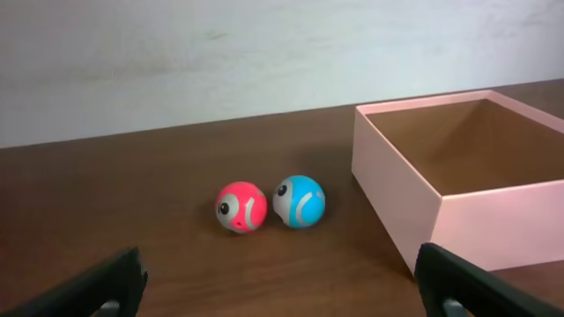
### The point at <309, 153> and the point at <454, 223>: which one is nearer to the camera?
point at <454, 223>

### Estimate the distance that separates the point at <530, 254> and the point at <309, 153>. Use centimeters. Just the number.
30.0

### 34 cm: is the point at <278, 293> farther than that from the camera?
no

